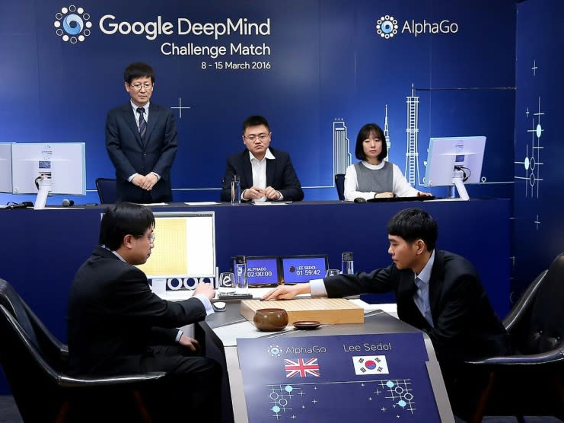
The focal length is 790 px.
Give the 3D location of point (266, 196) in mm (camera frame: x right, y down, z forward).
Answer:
(-111, -103, 5504)

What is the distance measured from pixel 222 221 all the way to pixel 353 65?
3.39 metres

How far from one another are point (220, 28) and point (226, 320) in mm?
4949

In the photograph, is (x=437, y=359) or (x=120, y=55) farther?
(x=120, y=55)

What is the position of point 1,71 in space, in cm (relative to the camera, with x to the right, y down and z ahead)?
(-270, -134, 759)

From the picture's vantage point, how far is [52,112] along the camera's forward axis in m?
7.66

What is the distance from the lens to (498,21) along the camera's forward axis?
8.07 m

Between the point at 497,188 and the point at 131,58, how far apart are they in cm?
392

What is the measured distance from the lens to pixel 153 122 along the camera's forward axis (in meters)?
6.03

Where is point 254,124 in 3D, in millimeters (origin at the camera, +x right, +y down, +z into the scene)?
(-199, -633, 5746)

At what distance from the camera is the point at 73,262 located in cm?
499

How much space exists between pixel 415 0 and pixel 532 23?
1444 mm

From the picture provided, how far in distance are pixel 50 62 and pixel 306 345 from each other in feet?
18.3

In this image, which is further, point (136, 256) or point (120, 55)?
point (120, 55)

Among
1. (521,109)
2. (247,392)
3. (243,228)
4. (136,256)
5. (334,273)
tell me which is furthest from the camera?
(521,109)

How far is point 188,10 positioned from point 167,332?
4.78 metres

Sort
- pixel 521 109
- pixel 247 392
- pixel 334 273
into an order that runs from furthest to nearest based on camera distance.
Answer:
pixel 521 109 → pixel 334 273 → pixel 247 392

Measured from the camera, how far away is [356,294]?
3665mm

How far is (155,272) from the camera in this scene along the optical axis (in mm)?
3940

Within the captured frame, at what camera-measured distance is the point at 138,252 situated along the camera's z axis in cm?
332

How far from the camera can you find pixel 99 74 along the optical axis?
7.67m

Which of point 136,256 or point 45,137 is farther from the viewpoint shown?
point 45,137

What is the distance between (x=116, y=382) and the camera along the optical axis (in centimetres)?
300
